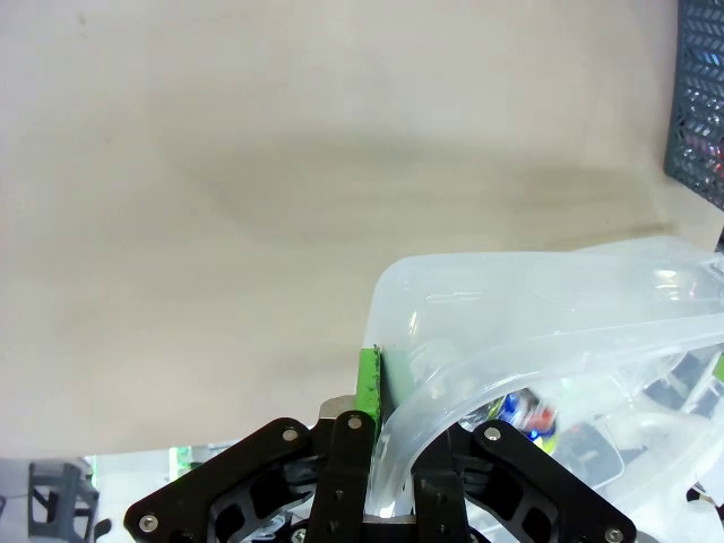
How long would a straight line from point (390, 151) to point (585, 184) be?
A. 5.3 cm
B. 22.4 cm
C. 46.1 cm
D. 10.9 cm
B.
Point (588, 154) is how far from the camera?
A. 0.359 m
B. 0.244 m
A.
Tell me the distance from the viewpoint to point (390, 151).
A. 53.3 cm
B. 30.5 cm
B.
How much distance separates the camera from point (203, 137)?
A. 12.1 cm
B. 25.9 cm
B.
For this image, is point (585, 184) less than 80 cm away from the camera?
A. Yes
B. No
A.
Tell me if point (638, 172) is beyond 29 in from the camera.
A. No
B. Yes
A.
